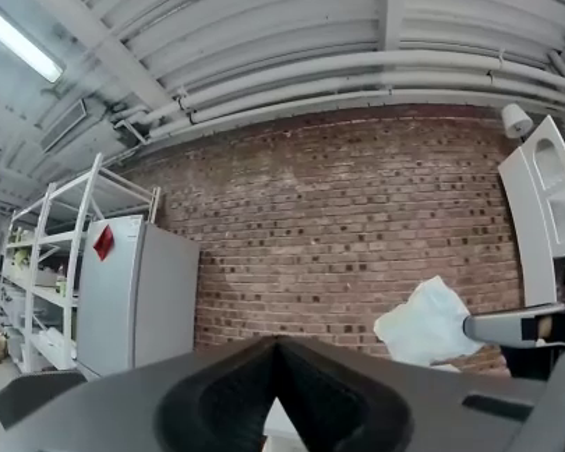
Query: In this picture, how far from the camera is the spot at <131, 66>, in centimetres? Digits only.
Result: 120
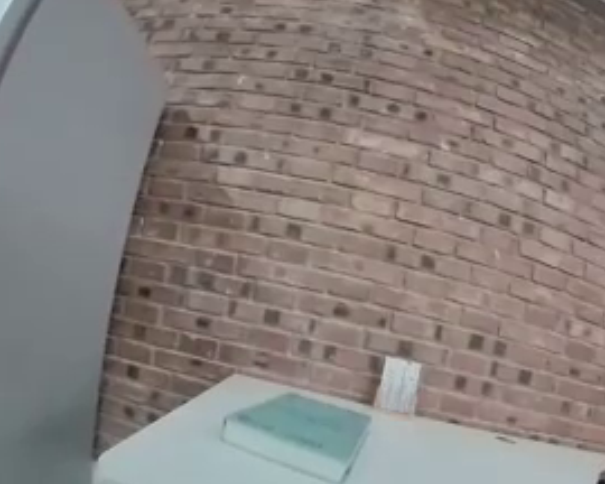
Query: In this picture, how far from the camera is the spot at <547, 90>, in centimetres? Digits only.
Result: 100
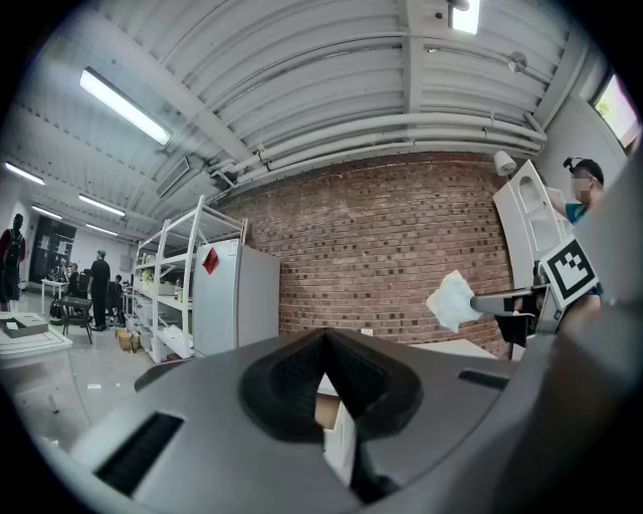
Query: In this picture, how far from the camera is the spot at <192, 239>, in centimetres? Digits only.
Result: 101
